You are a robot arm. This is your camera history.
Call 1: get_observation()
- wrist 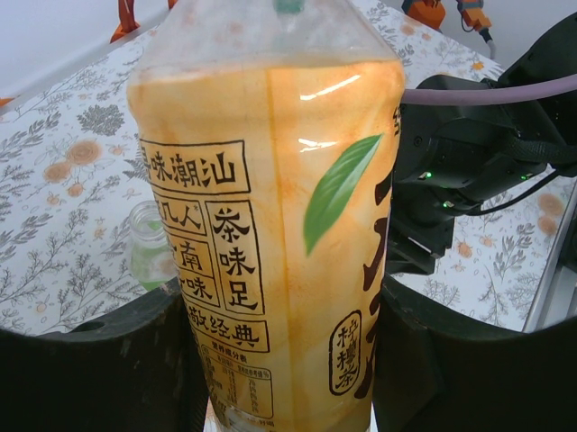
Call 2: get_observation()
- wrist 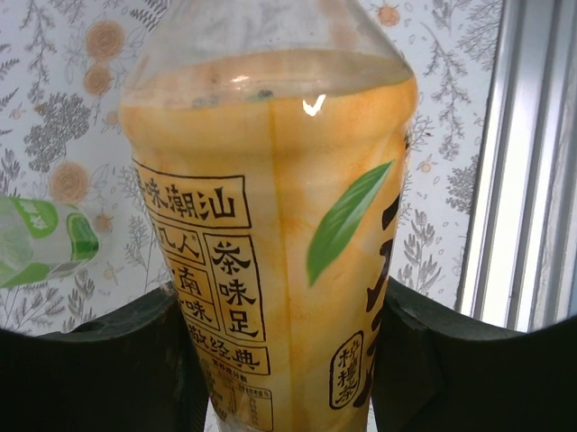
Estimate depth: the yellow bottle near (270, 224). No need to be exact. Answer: around 62mm
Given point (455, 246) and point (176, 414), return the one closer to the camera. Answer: point (176, 414)
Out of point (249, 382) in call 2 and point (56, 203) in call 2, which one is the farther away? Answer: point (56, 203) in call 2
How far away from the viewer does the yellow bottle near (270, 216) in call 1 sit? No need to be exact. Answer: around 72mm
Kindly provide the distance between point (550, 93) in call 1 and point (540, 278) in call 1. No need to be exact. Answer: around 352mm
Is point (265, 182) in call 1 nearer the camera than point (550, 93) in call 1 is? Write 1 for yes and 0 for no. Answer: 1
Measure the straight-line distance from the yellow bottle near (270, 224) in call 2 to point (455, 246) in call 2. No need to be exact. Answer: around 295mm
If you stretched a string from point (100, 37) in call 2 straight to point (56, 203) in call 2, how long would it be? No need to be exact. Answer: around 178mm
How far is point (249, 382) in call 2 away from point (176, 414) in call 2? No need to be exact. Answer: around 24mm
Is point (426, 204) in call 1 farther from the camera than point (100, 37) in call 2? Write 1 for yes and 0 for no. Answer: 0
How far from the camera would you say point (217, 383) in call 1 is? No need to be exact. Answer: around 99mm
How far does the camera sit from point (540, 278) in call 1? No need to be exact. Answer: around 454mm
